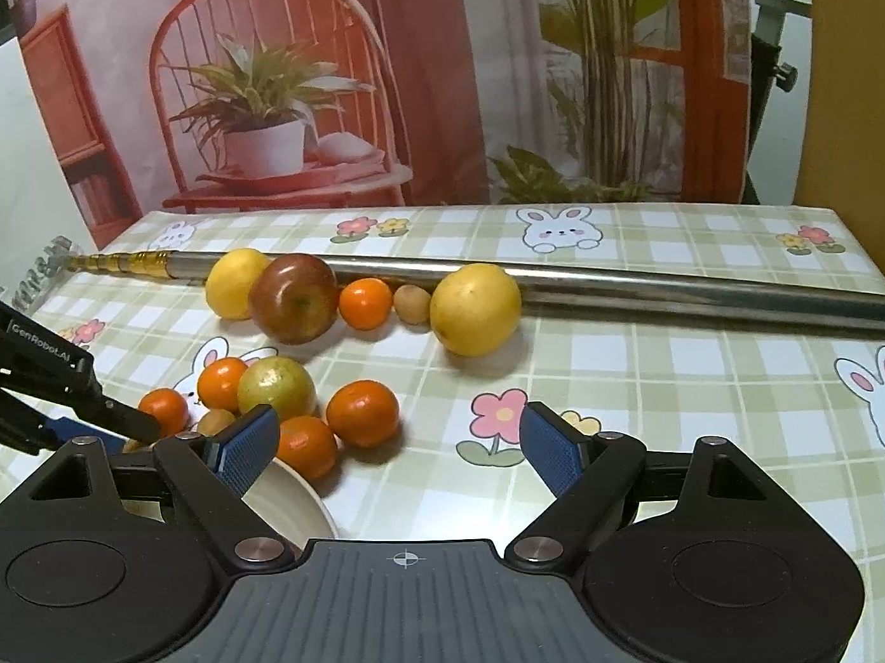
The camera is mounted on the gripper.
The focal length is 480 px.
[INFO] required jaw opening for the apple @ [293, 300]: 6.4 cm
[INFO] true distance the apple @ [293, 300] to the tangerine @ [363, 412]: 10.6 cm
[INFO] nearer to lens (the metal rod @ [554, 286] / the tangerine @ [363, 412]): the tangerine
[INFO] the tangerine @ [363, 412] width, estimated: 3.8 cm
